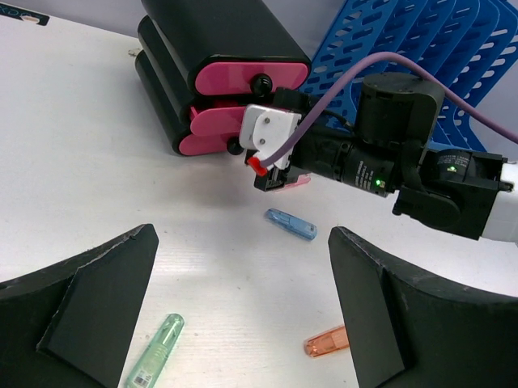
The small round black knob seen at (261, 86) lies roughly 31.7cm from the fingertips.
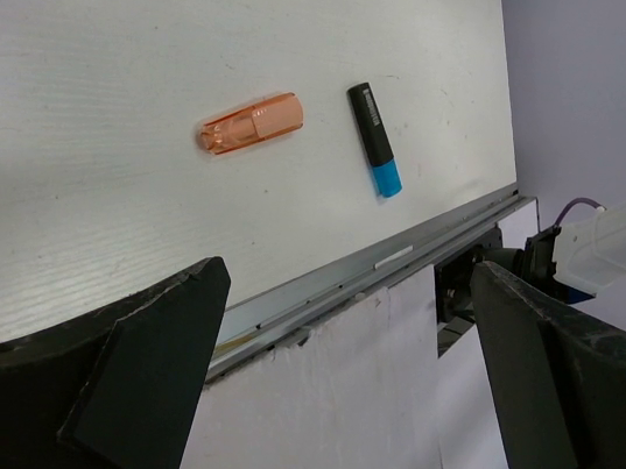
The orange cap seen at (273, 116) lies roughly 19.5cm from the fingertips.
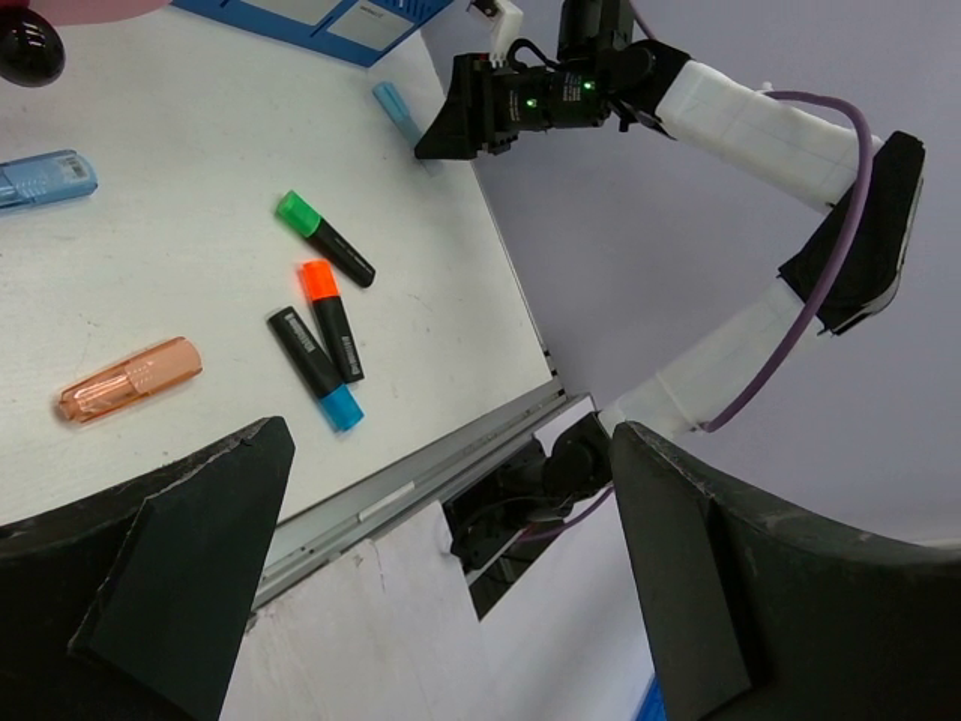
The black knob seen at (32, 45) lies roughly 24.7cm from the fingertips.
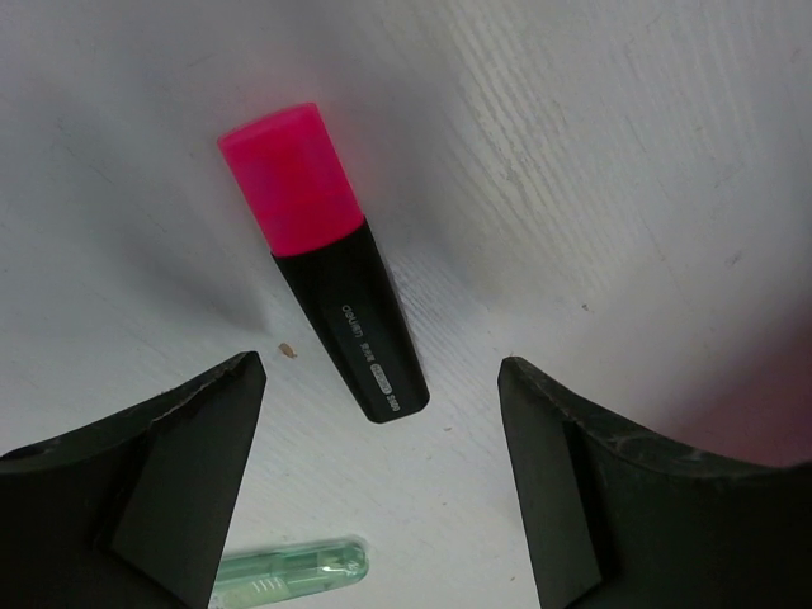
The pink-capped black highlighter seen at (283, 161) lies roughly 6.4cm from the fingertips.
